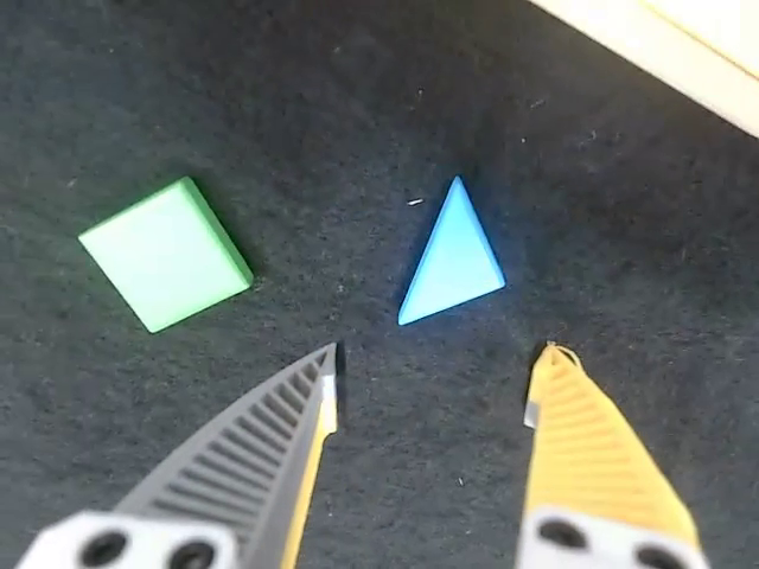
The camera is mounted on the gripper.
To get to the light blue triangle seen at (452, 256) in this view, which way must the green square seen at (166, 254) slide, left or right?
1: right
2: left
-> 1
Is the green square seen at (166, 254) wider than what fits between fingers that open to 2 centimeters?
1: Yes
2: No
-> 1
